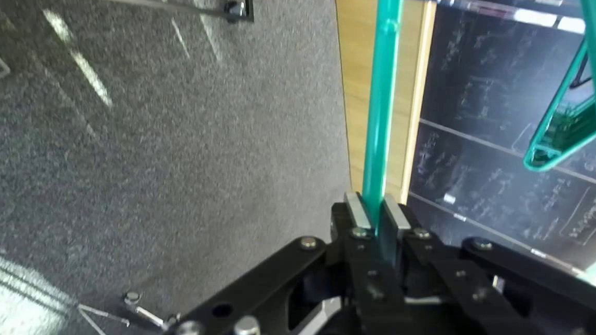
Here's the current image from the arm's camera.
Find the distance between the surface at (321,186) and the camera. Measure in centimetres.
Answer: Around 360.5 centimetres.
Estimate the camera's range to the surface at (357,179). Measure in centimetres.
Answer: It's roughly 415.1 centimetres from the lens.
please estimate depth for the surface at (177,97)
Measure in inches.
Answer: 67.5 inches from the camera.
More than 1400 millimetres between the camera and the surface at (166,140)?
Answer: Yes.
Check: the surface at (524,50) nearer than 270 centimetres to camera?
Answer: Yes.
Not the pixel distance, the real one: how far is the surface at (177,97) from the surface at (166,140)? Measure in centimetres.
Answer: I get 21.9 centimetres.
